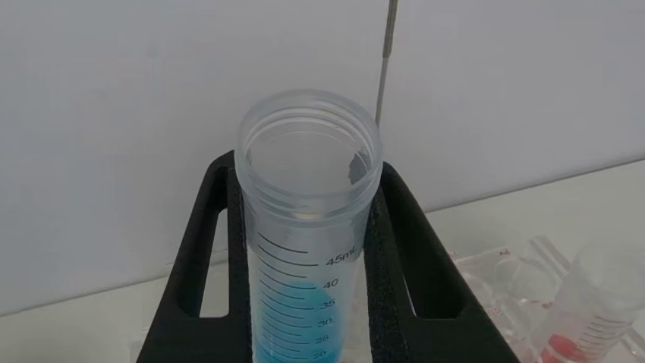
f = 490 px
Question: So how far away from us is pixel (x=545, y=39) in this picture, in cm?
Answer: Maybe 33.7 cm.

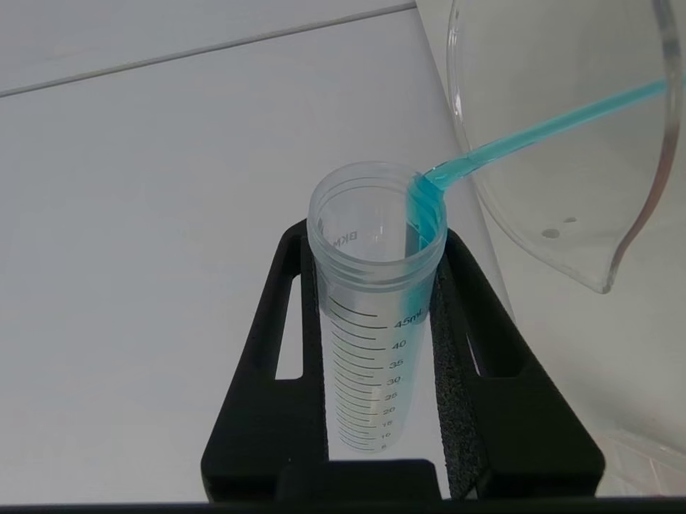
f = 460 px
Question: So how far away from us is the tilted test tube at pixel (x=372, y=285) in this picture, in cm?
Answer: Maybe 10.7 cm.

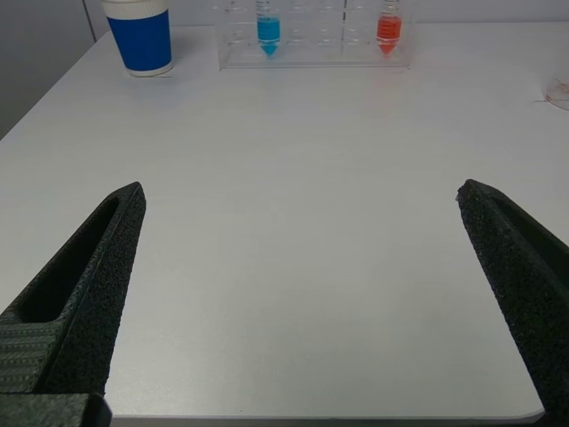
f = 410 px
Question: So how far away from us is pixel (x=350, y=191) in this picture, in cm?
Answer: Maybe 33.4 cm.

